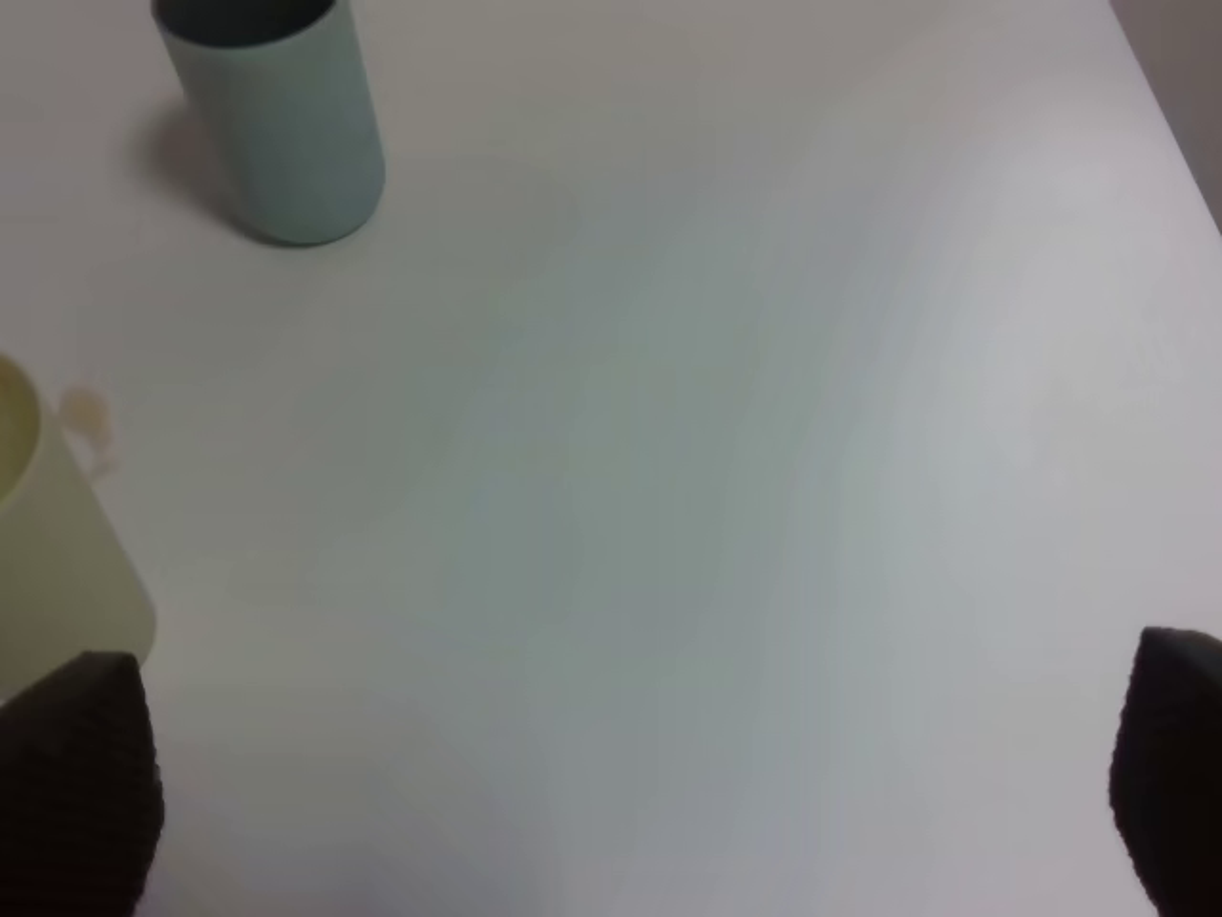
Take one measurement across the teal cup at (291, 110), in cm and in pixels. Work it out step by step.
Actual size: about 6.2 cm
Opposite edges: (204, 130), (370, 92)
Size in the image = sqrt((370 - 204)^2 + (130 - 92)^2) = 170 px
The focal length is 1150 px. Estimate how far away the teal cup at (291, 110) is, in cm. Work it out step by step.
Depth = focal length * actual size / size in the image = 1150 * 6.2 / 170 = 41.9 cm
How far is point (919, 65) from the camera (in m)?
0.54
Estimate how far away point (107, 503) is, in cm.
39.8
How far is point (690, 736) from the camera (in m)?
0.34
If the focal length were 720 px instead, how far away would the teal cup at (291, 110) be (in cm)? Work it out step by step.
Depth = focal length * actual size / size in the image = 720 * 6.2 / 170 = 26.3 cm
